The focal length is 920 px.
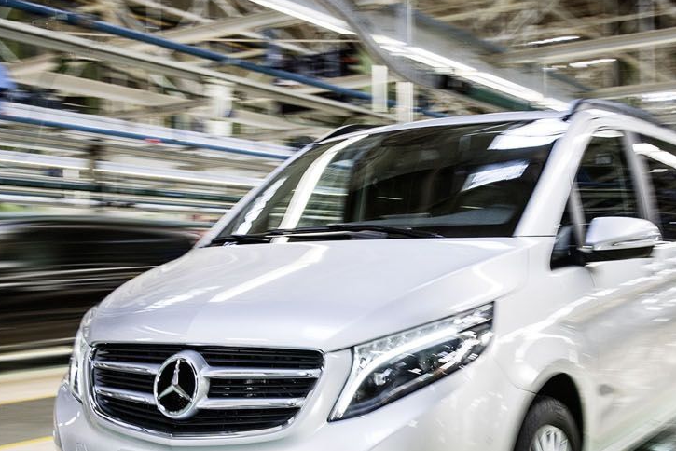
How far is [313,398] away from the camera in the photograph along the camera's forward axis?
2440 mm

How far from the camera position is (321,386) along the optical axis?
2444mm

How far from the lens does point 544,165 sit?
10.9ft

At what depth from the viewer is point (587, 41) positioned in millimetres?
12184

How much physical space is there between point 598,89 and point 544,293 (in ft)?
44.2

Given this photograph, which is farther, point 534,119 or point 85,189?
point 85,189

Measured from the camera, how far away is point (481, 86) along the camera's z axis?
41.9 ft

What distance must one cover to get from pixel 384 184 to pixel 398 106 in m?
9.03

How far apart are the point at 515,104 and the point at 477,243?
11.4m

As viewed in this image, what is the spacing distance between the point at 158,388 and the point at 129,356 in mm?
208

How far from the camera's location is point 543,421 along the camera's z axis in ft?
9.15

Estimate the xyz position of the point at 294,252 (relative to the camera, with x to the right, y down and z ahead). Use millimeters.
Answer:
(-149, 98, 3185)

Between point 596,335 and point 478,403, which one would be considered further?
point 596,335

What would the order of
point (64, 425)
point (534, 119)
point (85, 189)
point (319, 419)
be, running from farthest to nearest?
1. point (85, 189)
2. point (534, 119)
3. point (64, 425)
4. point (319, 419)

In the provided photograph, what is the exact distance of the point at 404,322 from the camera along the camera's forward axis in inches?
99.0

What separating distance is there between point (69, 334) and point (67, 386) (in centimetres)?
695

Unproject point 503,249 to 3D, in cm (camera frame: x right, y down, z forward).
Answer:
(53, 8, 290)

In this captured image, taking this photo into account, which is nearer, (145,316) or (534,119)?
(145,316)

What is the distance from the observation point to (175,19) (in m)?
15.1

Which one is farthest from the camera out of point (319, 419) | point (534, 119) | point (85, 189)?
point (85, 189)

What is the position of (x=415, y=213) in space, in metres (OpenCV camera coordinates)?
(0.29, -0.04, 3.43)

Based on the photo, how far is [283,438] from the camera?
2445mm

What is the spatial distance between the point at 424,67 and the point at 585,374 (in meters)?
9.00
